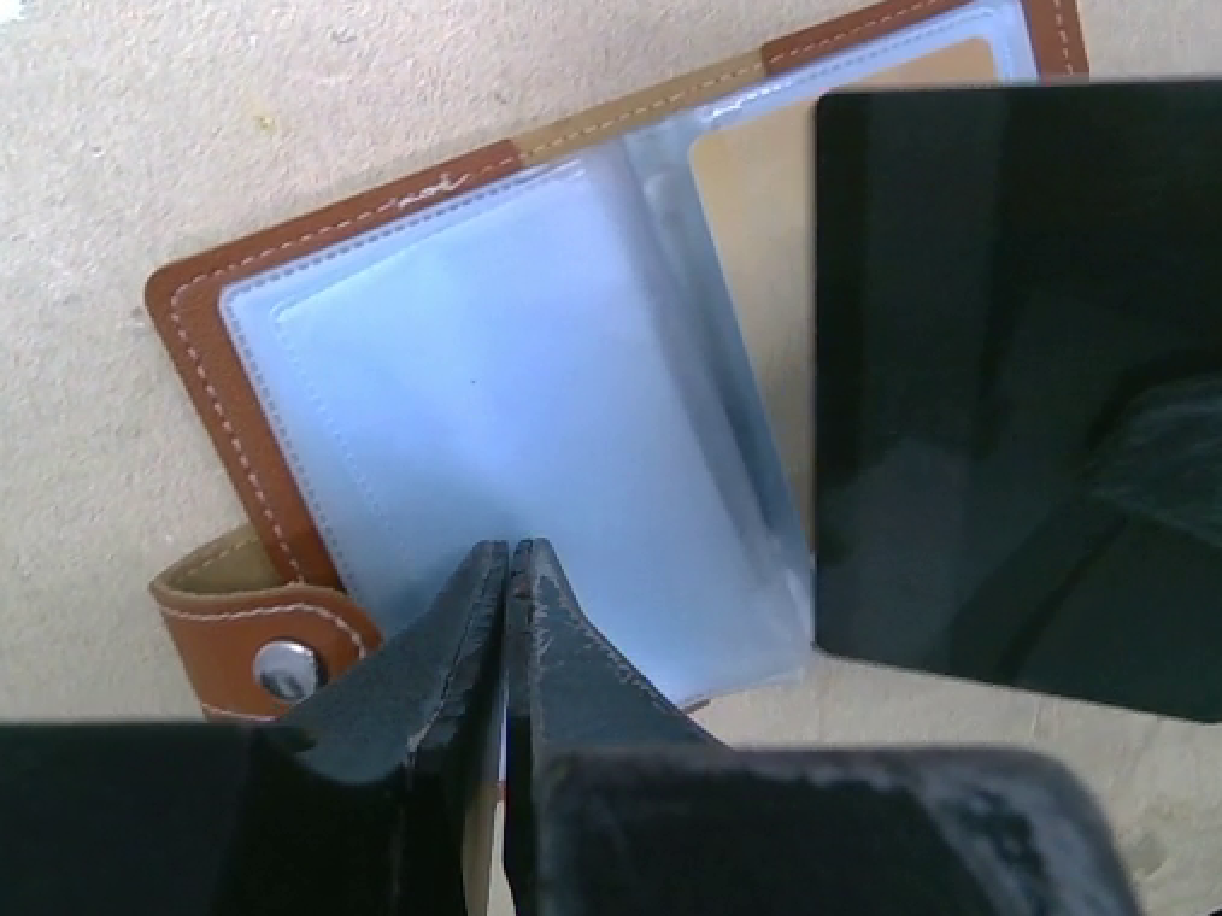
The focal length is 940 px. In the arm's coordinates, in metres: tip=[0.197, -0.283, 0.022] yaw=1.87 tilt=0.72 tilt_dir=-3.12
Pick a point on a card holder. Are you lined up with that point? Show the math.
Card holder: pixel (497, 345)
Spot straight below the gripper: (499, 544)
Error right in the picture ≈ -0.002 m
Error up in the picture ≈ 0.034 m
Picture right, in the arm's axes = (cos(yaw), sin(yaw)) = (cos(1.87), sin(1.87)) = (-0.295, 0.956)
Picture up, in the arm's axes = (-sin(yaw), cos(yaw)) = (-0.956, -0.295)
Move = error right · picture right + error up · picture up = -0.002 · (-0.295, 0.956) + 0.034 · (-0.956, -0.295) = (-0.032, -0.012) m
Goal = tip + move = (0.197, -0.283) + (-0.032, -0.012) = (0.165, -0.295) m
Length of the move = √((-0.032)² + (-0.012)²) = 0.034 m
Lined up (within 0.02 m)? 0.034 ≥ 0.02, so no
